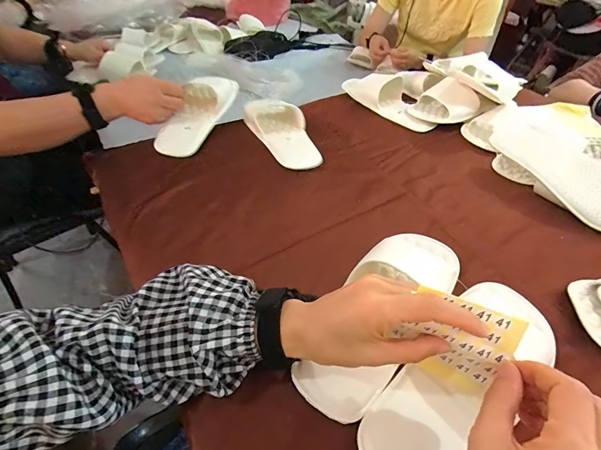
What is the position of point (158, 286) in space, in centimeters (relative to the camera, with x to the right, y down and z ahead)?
(-14.6, 6.4, 33.4)

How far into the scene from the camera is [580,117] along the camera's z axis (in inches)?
27.02

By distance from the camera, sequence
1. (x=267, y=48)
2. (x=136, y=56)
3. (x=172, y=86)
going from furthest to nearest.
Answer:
(x=267, y=48), (x=136, y=56), (x=172, y=86)

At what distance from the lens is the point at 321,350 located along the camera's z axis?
255 millimetres

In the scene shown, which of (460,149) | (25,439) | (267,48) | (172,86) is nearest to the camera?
(25,439)

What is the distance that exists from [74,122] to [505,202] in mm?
698

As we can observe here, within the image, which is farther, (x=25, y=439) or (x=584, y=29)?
(x=584, y=29)

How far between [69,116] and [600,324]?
770 millimetres

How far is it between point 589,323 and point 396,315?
0.951 ft

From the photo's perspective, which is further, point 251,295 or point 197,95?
point 197,95

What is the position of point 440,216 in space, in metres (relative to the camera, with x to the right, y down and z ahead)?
(0.213, -0.013, 0.490)

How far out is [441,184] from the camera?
21.40 inches

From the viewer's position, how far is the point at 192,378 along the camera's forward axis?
0.939ft

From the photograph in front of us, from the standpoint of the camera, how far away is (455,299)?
233mm

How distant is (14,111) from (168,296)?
0.42m

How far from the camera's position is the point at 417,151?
2.008 feet

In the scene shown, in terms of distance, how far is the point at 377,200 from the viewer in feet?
1.68

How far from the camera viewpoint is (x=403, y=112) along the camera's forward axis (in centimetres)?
68.4

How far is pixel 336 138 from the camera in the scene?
0.62 metres

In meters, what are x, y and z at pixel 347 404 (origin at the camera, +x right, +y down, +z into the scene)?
(0.042, 0.160, 0.288)

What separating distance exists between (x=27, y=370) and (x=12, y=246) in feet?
2.40

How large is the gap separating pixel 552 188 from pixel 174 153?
2.042ft

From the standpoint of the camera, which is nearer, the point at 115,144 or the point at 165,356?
the point at 165,356
